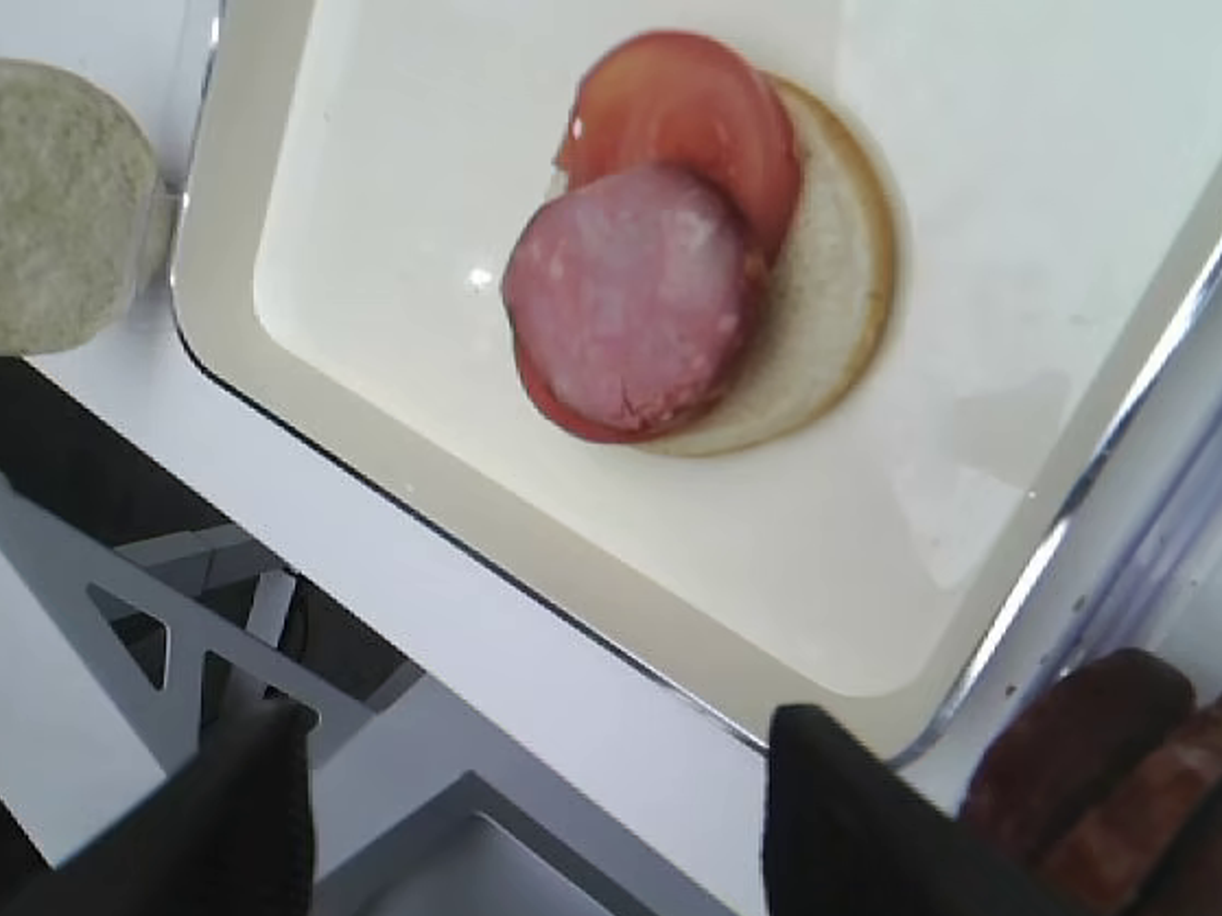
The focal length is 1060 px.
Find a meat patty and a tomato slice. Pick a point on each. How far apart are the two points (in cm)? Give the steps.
Meat patty: at (637, 272), depth ~ 22.4 cm
Tomato slice: at (672, 97), depth ~ 22.6 cm
Difference in the image plane ~ 3.8 cm
Depth difference = 22.6 - 22.4 = 0.2 cm
Total distance = sqrt(difference in the image plane**2 + depth difference**2) = sqrt(3.8**2 + 0.2**2) = 3.8 cm
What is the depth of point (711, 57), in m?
0.220
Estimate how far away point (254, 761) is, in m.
0.100
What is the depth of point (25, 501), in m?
0.441
